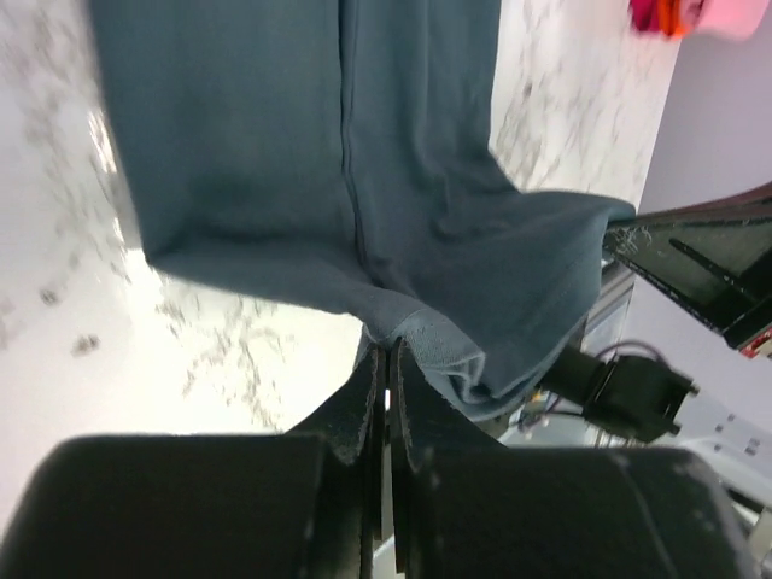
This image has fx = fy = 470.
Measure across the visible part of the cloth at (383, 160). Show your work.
Actual size ≈ 23.5 cm
Edges: (92, 21), (600, 264)
Size in the image = √((600 - 92)² + (264 - 21)²) = 563 px
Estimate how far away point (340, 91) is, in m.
0.233
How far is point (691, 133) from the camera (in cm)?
64.7
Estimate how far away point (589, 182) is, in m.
0.512
